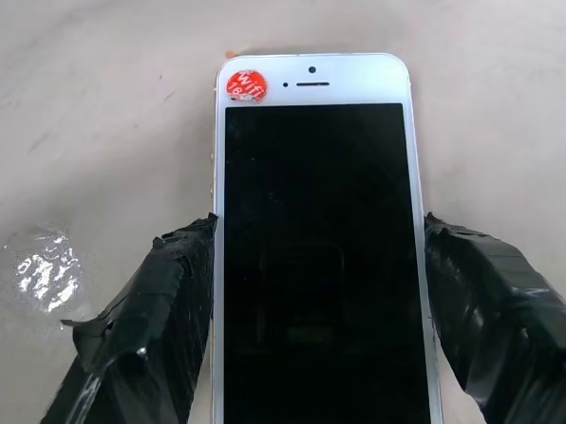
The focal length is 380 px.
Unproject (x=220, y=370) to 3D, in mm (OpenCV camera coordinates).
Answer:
(-15, 39, 92)

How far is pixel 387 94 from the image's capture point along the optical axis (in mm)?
112

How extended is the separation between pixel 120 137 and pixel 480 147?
0.111 m

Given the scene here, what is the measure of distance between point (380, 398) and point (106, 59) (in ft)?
0.419

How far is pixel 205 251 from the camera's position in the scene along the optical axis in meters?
0.086

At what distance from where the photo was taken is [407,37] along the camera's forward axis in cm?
12.1

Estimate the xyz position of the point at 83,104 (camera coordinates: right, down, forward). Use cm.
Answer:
(-6.4, -3.4, 11.7)

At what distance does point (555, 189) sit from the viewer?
0.110 m

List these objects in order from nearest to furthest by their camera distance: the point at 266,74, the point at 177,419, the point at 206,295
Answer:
the point at 177,419
the point at 206,295
the point at 266,74

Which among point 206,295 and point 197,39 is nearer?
point 206,295

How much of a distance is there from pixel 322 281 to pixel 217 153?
0.045 m

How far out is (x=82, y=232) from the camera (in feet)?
0.357

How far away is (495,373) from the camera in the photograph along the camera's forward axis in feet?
0.213

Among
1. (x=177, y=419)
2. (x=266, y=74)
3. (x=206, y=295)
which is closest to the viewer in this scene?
(x=177, y=419)

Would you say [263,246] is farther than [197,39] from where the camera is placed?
No

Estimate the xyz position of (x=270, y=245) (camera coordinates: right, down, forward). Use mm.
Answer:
(-3, 9, 99)

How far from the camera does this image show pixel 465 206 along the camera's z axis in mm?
111

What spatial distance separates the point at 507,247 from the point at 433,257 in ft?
0.064

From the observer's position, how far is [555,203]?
0.358 feet

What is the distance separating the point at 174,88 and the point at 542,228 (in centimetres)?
11.9

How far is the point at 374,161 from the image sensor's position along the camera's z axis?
10.3 cm

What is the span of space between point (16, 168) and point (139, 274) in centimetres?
7.6

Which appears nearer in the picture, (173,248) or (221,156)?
(173,248)
